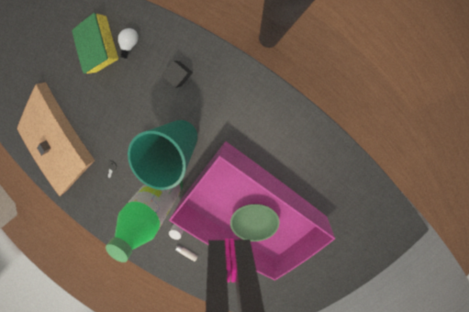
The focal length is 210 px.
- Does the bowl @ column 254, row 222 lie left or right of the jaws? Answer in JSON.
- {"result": "right"}
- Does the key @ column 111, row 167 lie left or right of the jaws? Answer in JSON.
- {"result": "left"}
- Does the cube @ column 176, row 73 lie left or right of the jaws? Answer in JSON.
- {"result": "left"}
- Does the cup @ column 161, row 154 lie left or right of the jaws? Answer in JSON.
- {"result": "left"}
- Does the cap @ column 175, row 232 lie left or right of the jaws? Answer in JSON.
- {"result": "left"}
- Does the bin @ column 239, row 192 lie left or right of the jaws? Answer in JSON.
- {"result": "right"}
